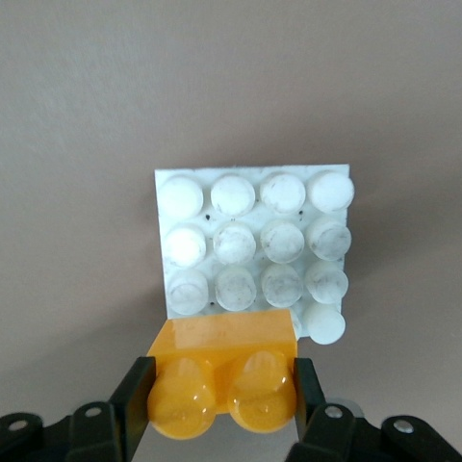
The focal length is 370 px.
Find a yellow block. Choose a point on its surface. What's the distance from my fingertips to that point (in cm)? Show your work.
Where the fingertips would meet: pixel (224, 376), depth ≈ 16.4 cm
Yellow block: pixel (221, 363), depth ≈ 14.8 cm
Forward = object depth − fingertip depth = 14.8 − 16.4 = -1.6 cm
Right of the fingertips ≈ 0.0 cm
Down from the fingertips ≈ -1.1 cm
Total distance = √(forward² + right² + down²) = √((-1.6)² + 0.0² + (-1.1)²) = 1.9 cm
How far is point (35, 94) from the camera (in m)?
0.218
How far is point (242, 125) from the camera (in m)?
0.238
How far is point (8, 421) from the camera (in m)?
0.103
